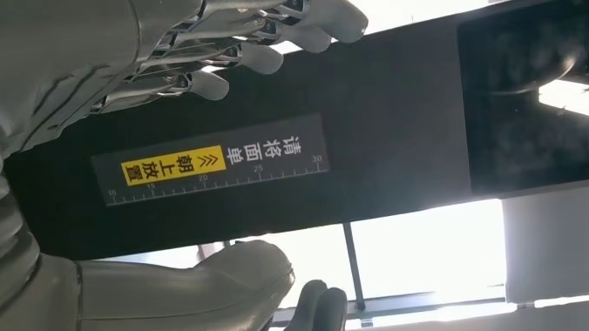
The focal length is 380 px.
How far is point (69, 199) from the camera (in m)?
0.328
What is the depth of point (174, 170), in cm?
30.7
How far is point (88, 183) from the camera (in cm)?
32.1
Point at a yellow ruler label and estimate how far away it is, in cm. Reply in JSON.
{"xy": [214, 161], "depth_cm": 30.0}
